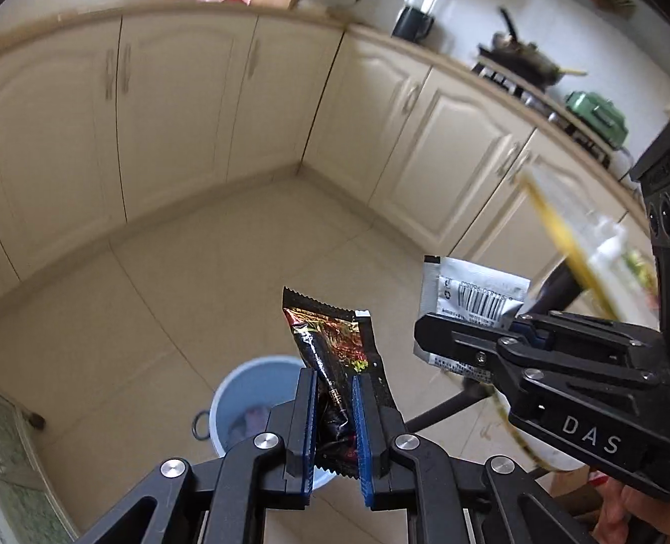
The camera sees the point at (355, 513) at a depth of 66.8 cm.
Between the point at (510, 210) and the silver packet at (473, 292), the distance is 108.1 cm.
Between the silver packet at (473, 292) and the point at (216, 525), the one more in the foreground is the point at (216, 525).
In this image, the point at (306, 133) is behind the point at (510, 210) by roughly 42.0 cm.
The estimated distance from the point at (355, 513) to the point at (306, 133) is 154.0 cm.
